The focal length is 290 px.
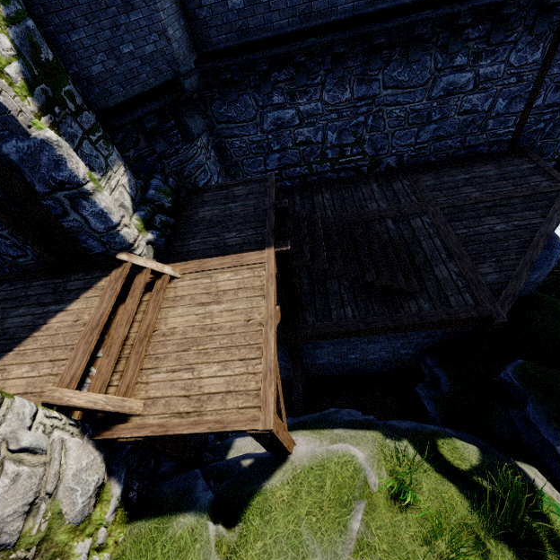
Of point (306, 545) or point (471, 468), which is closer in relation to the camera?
point (306, 545)

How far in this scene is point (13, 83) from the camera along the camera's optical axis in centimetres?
373

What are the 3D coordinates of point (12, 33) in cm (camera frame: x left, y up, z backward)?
(353, 324, -381)

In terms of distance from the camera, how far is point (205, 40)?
278 inches

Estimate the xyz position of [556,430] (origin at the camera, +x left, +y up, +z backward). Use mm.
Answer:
(-5098, -2770, -5256)

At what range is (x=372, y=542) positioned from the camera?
3802mm

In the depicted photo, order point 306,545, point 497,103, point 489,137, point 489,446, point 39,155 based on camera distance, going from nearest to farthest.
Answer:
point 306,545 → point 39,155 → point 489,446 → point 497,103 → point 489,137

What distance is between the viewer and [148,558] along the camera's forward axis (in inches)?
131

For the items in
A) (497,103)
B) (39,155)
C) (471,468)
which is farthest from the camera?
(497,103)

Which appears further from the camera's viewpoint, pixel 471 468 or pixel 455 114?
pixel 455 114

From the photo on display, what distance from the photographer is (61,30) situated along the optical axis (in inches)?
182

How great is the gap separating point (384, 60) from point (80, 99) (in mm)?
7424

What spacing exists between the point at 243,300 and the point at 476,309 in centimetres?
500

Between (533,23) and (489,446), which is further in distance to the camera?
(533,23)

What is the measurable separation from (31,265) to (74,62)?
3717mm

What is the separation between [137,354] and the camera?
4.43 metres

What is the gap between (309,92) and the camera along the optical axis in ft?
27.4

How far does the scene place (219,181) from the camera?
934 centimetres

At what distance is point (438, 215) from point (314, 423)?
6529 millimetres

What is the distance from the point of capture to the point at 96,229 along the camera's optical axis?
4937mm

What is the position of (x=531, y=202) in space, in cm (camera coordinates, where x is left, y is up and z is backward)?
(-696, 214, -793)

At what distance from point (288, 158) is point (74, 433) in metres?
9.12

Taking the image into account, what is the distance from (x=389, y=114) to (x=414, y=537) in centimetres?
998
